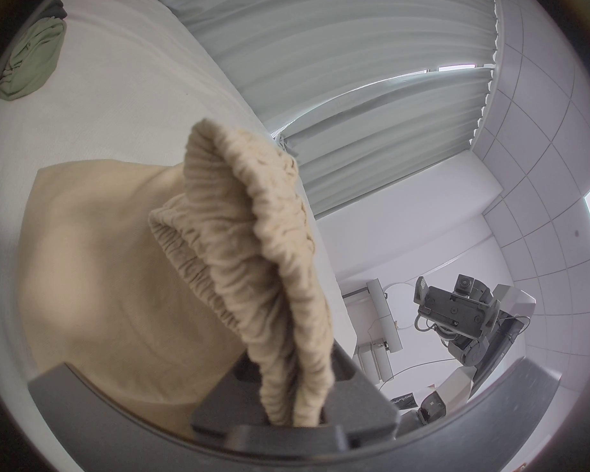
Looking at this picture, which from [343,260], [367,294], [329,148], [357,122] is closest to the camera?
[357,122]

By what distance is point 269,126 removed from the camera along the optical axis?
41.50 inches

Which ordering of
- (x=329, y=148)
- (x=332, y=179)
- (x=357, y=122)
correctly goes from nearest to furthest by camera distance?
(x=357, y=122), (x=329, y=148), (x=332, y=179)

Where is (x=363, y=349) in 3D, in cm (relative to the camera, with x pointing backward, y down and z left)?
(-193.0, 155.5, -94.2)

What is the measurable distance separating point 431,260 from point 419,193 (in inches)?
43.02

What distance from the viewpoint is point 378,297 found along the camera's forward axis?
6.612 ft

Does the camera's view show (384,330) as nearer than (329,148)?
No

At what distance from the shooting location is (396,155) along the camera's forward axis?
5.001 ft

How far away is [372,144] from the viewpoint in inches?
53.57

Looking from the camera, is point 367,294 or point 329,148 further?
point 367,294

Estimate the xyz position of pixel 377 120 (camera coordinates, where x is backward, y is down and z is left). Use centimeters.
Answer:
(-111.2, -95.0, -68.9)

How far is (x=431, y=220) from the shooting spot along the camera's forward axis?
1.71 m

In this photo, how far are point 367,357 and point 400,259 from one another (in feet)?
4.82

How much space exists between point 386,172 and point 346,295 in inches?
69.05

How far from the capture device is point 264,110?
0.94 meters

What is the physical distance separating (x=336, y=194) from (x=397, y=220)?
2.715 feet

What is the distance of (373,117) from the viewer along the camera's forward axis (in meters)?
1.09

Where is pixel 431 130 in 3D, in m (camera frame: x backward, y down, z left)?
(-1.252, -1.096, -1.442)

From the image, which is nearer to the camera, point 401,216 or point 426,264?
point 401,216

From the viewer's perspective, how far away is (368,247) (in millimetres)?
1940

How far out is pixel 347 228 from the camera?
2.06 meters

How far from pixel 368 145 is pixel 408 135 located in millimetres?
458

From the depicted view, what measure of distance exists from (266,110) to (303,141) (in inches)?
15.21
